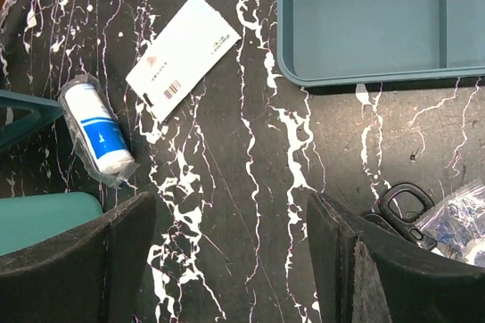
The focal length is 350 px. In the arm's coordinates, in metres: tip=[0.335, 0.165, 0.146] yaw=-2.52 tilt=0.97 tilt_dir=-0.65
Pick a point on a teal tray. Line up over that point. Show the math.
Teal tray: pixel (372, 11)
Going straight down, the gripper lands at: (301, 185)
Error right in the image ≈ 0.054 m
Error up in the image ≈ 0.125 m
Image right, in the arm's axes = (cos(yaw), sin(yaw)) = (cos(-2.52), sin(-2.52)) = (-0.813, -0.582)
Image up, in the arm's axes = (-sin(yaw), cos(yaw)) = (0.582, -0.813)
Move = error right · image right + error up · image up = 0.054 · (-0.813, -0.582) + 0.125 · (0.582, -0.813) = (0.029, -0.133) m
Goal = tip + move = (0.335, 0.165) + (0.029, -0.133) = (0.364, 0.032) m
Length of the move = √(0.029² + (-0.133)²) = 0.136 m
Lined up before the move (within 0.02 m)? 0.136 ≥ 0.02, so no
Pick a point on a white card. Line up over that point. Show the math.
White card: pixel (198, 36)
Going straight down, the gripper lands at: (301, 185)
Error right in the image ≈ -0.086 m
Error up in the image ≈ 0.124 m
Image right, in the arm's axes = (cos(yaw), sin(yaw)) = (cos(-2.52), sin(-2.52)) = (-0.813, -0.582)
Image up, in the arm's axes = (-sin(yaw), cos(yaw)) = (0.582, -0.813)
Move = error right · image right + error up · image up = -0.086 · (-0.813, -0.582) + 0.124 · (0.582, -0.813) = (0.142, -0.051) m
Goal = tip + move = (0.335, 0.165) + (0.142, -0.051) = (0.477, 0.114) m
Length of the move = √(0.142² + (-0.051)²) = 0.151 m
Lined up before the move (within 0.02 m)? 0.151 ≥ 0.02, so no
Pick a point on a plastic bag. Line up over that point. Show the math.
Plastic bag: pixel (94, 133)
Going straight down, the gripper lands at: (301, 185)
Error right in the image ≈ -0.173 m
Error up in the image ≈ 0.043 m
Image right, in the arm's axes = (cos(yaw), sin(yaw)) = (cos(-2.52), sin(-2.52)) = (-0.813, -0.582)
Image up, in the arm's axes = (-sin(yaw), cos(yaw)) = (0.582, -0.813)
Move = error right · image right + error up · image up = -0.173 · (-0.813, -0.582) + 0.043 · (0.582, -0.813) = (0.166, 0.066) m
Goal = tip + move = (0.335, 0.165) + (0.166, 0.066) = (0.501, 0.231) m
Length of the move = √(0.166² + 0.066²) = 0.179 m
Lined up before the move (within 0.02 m)? 0.179 ≥ 0.02, so no
